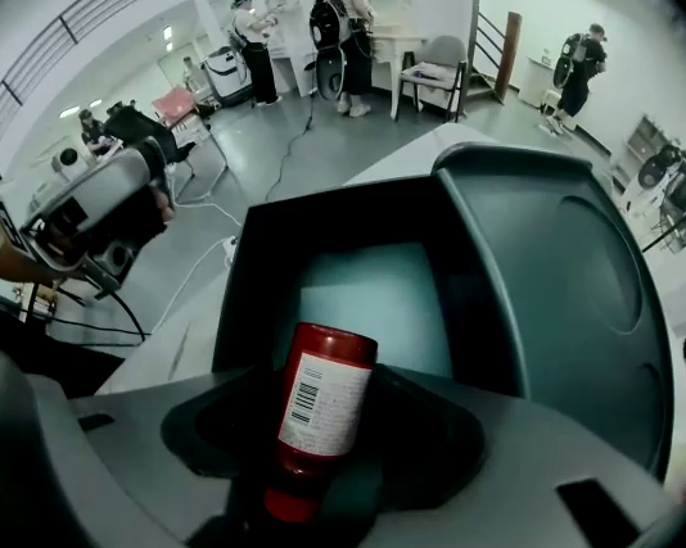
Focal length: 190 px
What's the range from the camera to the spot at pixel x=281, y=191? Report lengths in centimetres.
Somewhere near 126.6 centimetres.
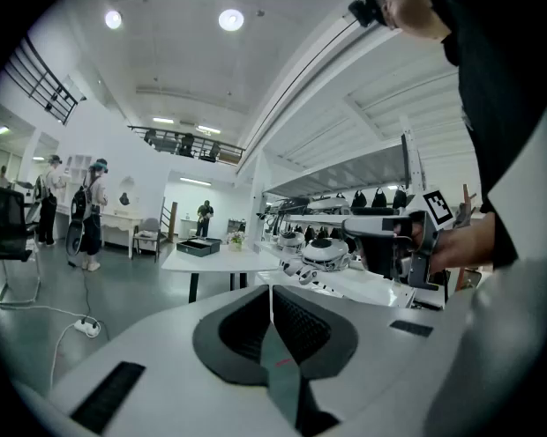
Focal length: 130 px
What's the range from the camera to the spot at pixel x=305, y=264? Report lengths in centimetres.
Somewhere near 104.1 centimetres.
